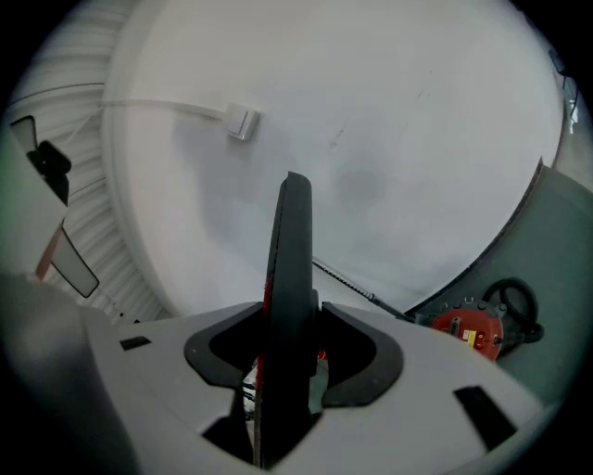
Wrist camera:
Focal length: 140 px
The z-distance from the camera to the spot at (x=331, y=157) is 36.3 centimetres.
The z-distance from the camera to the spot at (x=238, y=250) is 62.9 centimetres.
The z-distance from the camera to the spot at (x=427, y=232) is 44.0 centimetres.
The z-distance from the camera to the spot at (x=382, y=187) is 38.7 centimetres.
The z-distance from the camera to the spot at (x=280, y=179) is 42.2 centimetres.
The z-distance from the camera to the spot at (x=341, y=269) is 60.5 centimetres.
